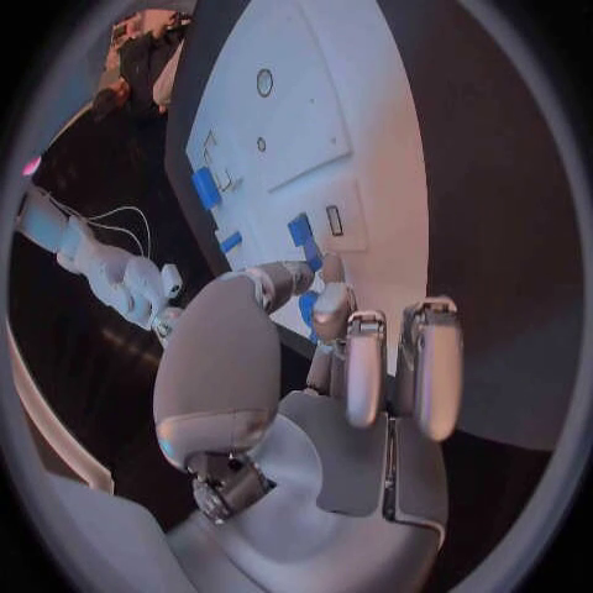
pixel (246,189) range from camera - 21 centimetres
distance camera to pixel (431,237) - 10 centimetres
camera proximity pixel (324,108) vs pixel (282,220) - pixel (324,108)
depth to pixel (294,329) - 37 centimetres
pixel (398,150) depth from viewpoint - 9 centimetres
